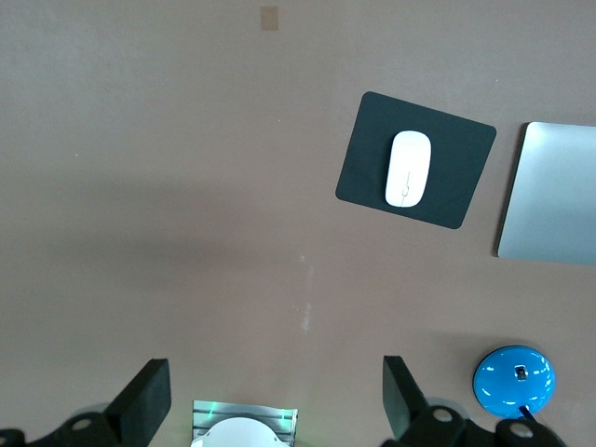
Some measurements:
In reality, the white mouse at (409, 169) is 2.3 inches wide.
The depth of the white mouse at (409, 169) is 20.7 inches.
The white mouse at (409, 169) lies at a distance from the blue desk lamp at (515, 382) of about 16.7 inches.
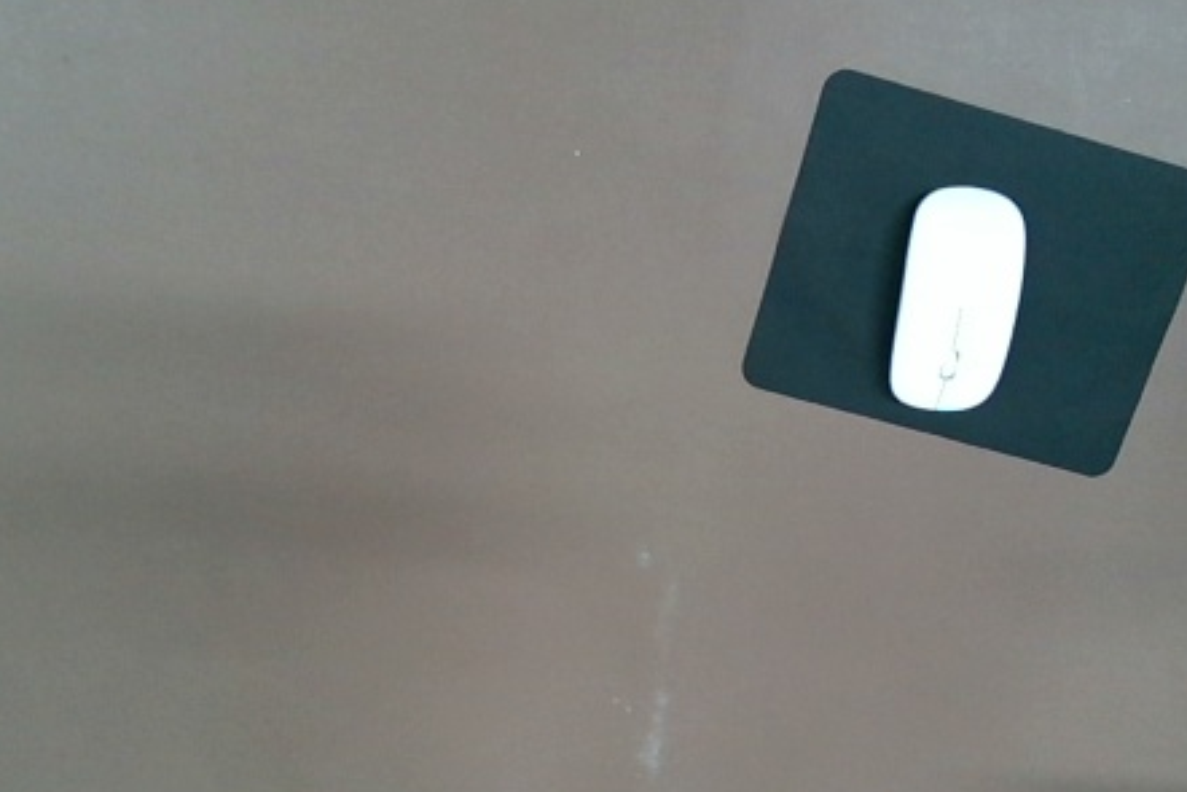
In reality, the mouse at (960, 299) is 2.3 inches wide.
The depth of the mouse at (960, 299) is 20.1 inches.
